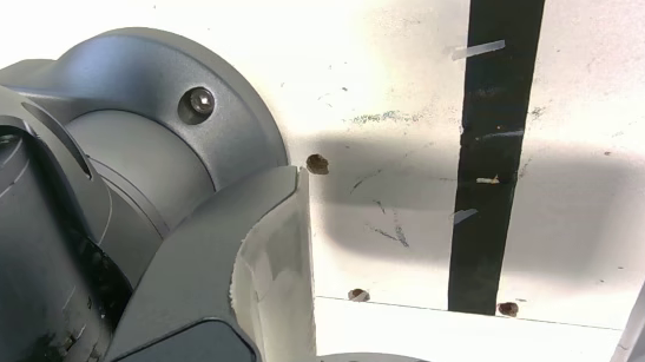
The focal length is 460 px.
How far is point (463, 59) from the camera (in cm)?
14.5
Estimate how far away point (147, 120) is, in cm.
16.4
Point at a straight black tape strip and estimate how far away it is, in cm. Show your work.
Position in the image: (499, 122)
Opposite edges: (462, 116), (524, 124)
Size in pixels = sqrt((524 - 462)^2 + (124 - 116)^2) = 63 px
True size: about 2.0 cm
Distance from the camera = focal length * true size / size in pixels = 460 * 2.0 / 63 = 14.6 cm
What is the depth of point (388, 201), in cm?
18.3
